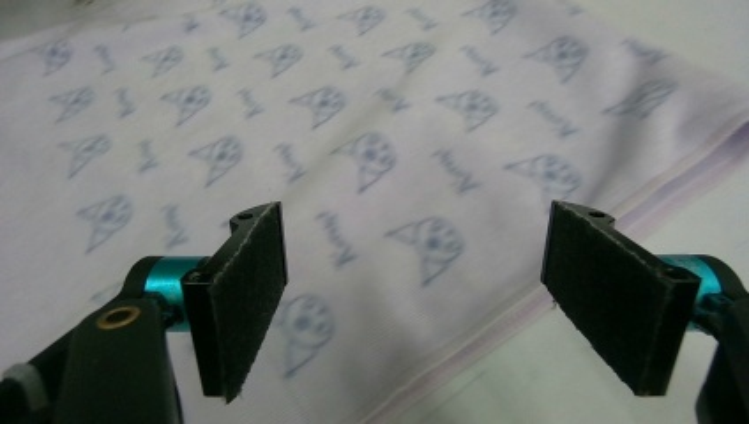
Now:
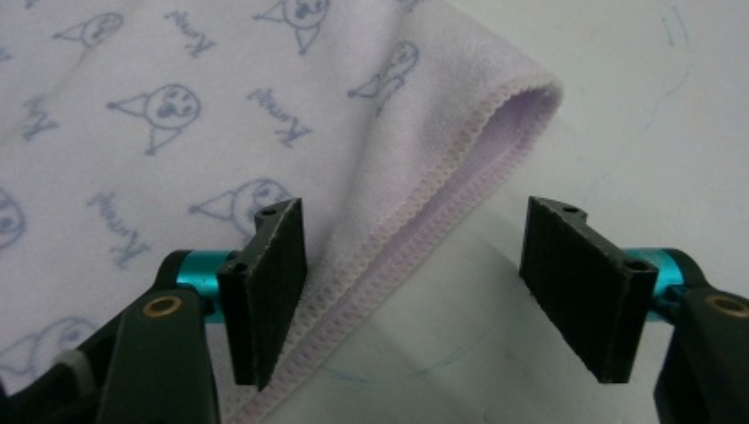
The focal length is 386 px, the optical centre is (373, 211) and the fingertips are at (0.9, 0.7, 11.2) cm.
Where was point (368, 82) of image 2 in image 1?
[617, 105]
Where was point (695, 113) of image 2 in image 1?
out of view
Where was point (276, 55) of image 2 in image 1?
[544, 81]
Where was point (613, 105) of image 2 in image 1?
out of view
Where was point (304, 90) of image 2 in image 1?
[570, 105]
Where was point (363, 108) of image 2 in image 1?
[615, 120]
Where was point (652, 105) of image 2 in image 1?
out of view
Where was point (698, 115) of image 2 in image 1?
out of view
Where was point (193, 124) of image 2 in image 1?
[493, 117]
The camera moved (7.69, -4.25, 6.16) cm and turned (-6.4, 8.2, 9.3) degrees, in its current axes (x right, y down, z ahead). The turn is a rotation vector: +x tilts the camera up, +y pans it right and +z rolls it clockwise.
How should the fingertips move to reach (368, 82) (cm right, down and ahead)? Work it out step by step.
Match in image 1: (617, 105)
Lens distortion: small
With the camera's turn undone = (617, 105) rotated by (6.4, -8.2, -9.3) degrees = (532, 34)
Disparity in x = 532 − 368 = 164 px
Pixels from centre = 532 − 373 = 159 px
Depth = (focal length × move right − pixels from centre × move ahead) ÷ disparity = (386 × 7.69 − 159 × 6.16) ÷ 164 = (2968.34 − 979.44) ÷ 164 = 1988.9 ÷ 164 = 12.1 cm
Right of the camera = (x − centre x) × depth ÷ focal length = (368 − 373) × 12.1 ÷ 386 = -0.2 cm
Down from the camera = (y − centre y) × depth ÷ focal length = (82 − 211) × 12.1 ÷ 386 = -4.0 cm
From the fingertips = (right, down, depth) − fingertips = (-0.2, -4.0, 12.1) − (0.9, 0.7, 11.2) = (-1.1, -4.7, 0.9) cm
Between the fingers? no
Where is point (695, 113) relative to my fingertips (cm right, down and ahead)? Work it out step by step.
Match in image 1: out of view, so can't triangulate
Depth ≈ 12.2 cm
Right of the camera = (x − centre x) × depth ÷ focal length = (695 − 373) × 12.2 ÷ 386 = 10.2 cm
Down from the camera = (y − centre y) × depth ÷ focal length = (113 − 211) × 12.2 ÷ 386 = -3.1 cm
From the fingertips = (right, down, depth) − fingertips = (10.2, -3.1, 12.2) − (0.9, 0.7, 11.2) = (9.3, -3.8, 1.0) cm
Between the fingers? no
